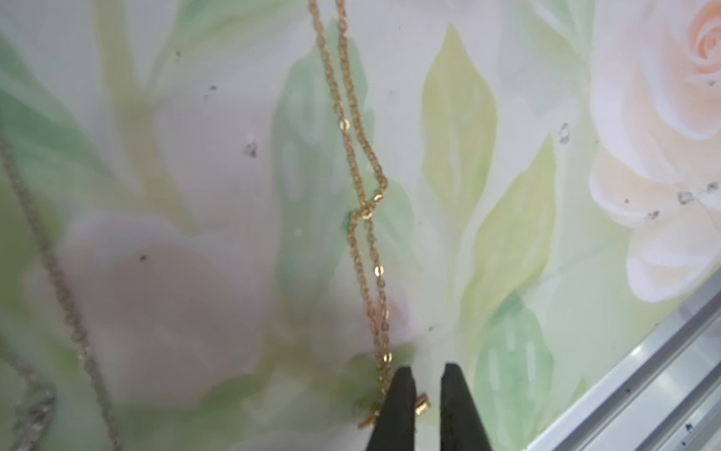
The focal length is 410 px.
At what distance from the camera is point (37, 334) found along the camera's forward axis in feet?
0.30

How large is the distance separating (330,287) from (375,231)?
0.02 m

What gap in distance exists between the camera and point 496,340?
12.1 centimetres

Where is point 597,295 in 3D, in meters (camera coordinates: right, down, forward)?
(0.079, 0.022, 0.128)

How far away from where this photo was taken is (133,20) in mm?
81

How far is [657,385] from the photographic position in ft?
0.49

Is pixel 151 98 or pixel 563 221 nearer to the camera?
pixel 151 98

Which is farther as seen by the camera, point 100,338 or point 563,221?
point 563,221

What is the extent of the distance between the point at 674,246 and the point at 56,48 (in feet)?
0.59

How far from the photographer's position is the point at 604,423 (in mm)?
146

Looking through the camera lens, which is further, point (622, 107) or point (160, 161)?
point (622, 107)

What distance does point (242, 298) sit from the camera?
99 millimetres

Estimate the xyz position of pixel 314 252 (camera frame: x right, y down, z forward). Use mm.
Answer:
(-10, 5, 101)

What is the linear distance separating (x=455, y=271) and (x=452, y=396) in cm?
3.2

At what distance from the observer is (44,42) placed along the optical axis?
79 millimetres

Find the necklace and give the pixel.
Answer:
[347,111]

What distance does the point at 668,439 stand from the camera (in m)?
0.16

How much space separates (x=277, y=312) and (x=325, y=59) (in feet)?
0.18
